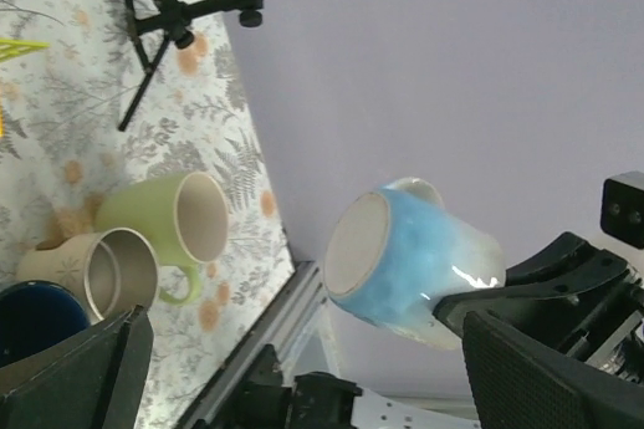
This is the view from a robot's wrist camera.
Q: To align with the stationary gripper, must the pale green handled mug move right? Answer yes or no.
A: Yes.
Q: moving the gripper 0.5 m forward: do the fingertips end up past the pale green handled mug? Answer yes or no.
A: Yes.
